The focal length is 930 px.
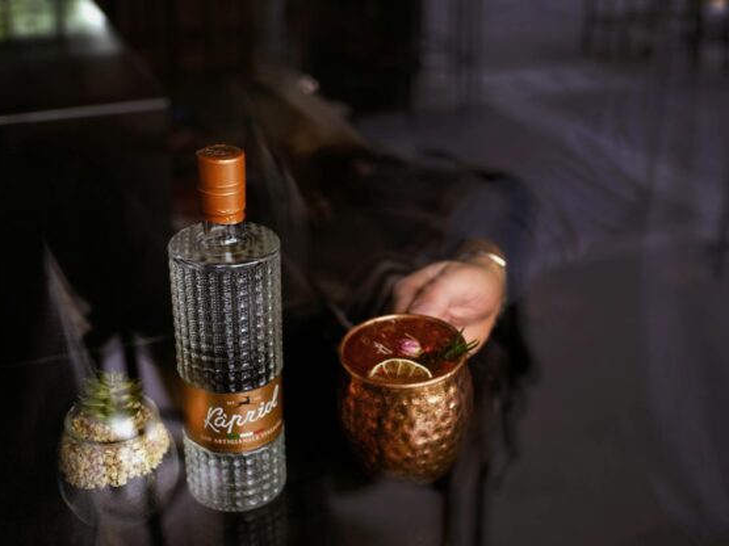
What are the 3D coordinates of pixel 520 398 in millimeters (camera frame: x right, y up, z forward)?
(177, -142, 1046)

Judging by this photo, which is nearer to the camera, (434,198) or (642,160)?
(434,198)

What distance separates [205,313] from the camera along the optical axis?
1.99ft

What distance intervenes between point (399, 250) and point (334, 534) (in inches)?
17.5

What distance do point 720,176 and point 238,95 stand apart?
1969 millimetres

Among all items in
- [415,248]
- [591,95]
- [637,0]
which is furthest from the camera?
[637,0]

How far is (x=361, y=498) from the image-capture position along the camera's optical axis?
667 mm

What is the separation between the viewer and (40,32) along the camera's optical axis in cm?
122

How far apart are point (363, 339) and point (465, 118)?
9.52 feet

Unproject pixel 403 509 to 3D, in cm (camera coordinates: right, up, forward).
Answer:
(3, -17, 66)

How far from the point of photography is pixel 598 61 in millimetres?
4106

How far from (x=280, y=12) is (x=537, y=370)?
1.78 metres

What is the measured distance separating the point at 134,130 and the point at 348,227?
275 mm

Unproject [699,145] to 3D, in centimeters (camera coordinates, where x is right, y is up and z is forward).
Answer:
(117, 45, 323)

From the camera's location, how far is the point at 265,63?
256cm

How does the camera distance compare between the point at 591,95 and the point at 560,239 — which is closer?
the point at 560,239

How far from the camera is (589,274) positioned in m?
2.42

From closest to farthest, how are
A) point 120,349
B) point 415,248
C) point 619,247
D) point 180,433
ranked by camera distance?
point 180,433 < point 120,349 < point 415,248 < point 619,247

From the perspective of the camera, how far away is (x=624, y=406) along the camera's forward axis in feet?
6.16

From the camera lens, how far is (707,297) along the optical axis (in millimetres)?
2319

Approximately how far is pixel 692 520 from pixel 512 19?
3354mm

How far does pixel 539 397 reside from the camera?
6.08ft
